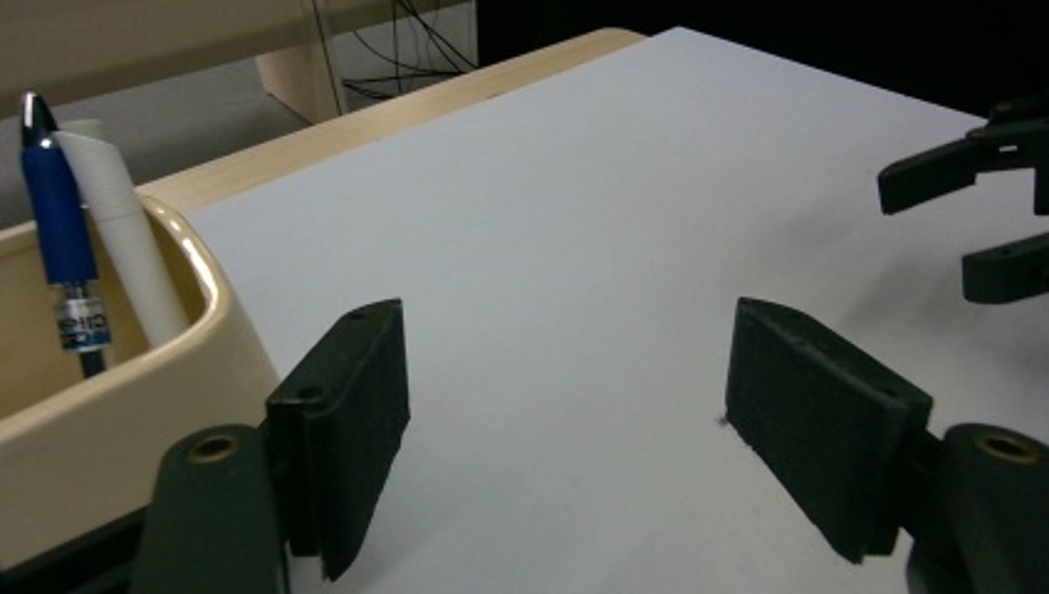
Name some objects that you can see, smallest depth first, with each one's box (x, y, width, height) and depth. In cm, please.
1. beige plastic container: [0, 198, 277, 374], 11.7 cm
2. blue pen: [20, 92, 91, 284], 15.3 cm
3. white pen: [54, 121, 134, 228], 15.4 cm

